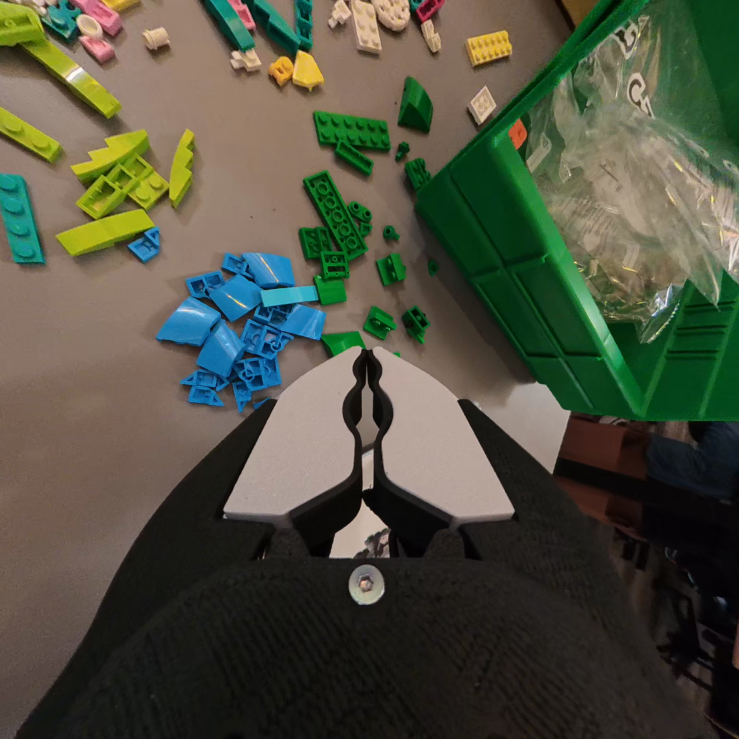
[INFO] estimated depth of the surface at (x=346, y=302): 18.6 centimetres
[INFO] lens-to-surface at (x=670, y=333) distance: 22.7 centimetres
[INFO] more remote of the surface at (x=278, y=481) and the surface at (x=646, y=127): The surface at (x=646, y=127)
